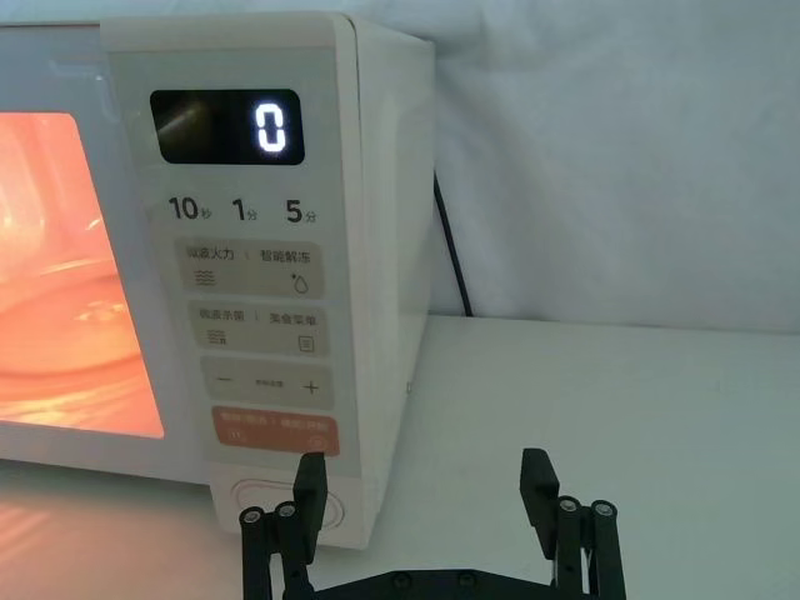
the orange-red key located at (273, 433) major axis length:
57 mm
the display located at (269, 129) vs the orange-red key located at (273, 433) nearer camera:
the display
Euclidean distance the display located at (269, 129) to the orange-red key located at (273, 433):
128 mm
